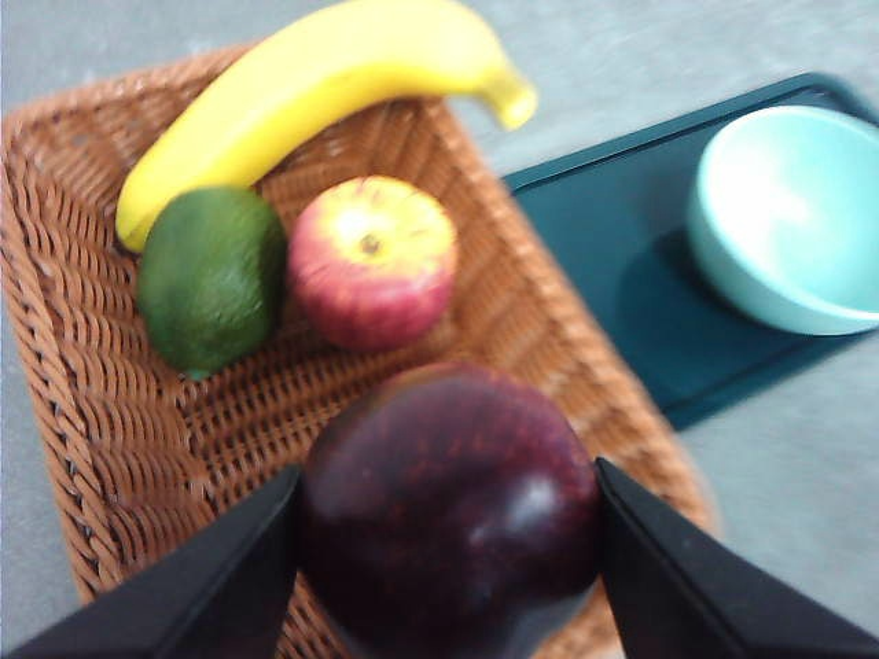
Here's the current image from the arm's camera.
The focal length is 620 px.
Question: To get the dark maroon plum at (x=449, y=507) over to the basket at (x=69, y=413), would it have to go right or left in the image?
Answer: Left

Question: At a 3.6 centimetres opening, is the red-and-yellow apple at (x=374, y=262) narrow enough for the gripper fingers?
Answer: Nope

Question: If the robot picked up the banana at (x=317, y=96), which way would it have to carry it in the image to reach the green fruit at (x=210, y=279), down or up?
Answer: Down

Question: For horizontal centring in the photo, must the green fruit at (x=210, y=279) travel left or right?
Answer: Right

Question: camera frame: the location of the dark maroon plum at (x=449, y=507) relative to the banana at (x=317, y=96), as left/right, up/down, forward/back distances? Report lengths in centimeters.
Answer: 5.6 centimetres right, 12.7 centimetres down, 16.8 centimetres back

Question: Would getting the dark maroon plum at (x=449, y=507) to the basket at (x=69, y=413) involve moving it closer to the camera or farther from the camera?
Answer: Farther

